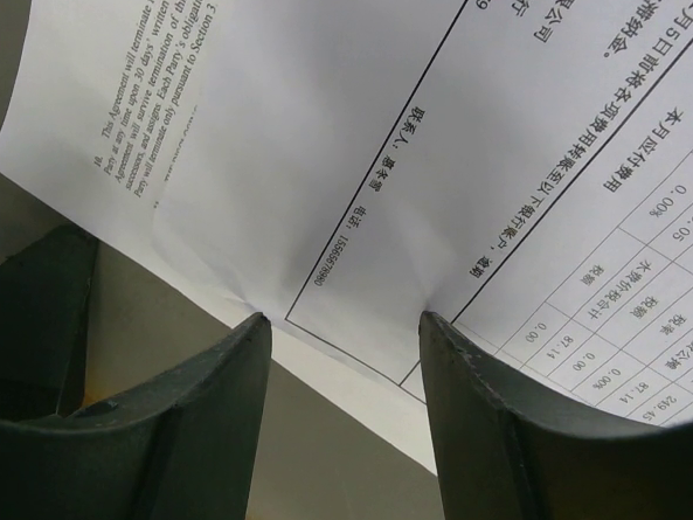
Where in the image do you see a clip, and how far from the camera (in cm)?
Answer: No clip in view
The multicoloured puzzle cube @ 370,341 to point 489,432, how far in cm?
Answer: Can't see any multicoloured puzzle cube
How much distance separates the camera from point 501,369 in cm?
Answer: 9.6
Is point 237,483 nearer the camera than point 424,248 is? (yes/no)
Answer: Yes
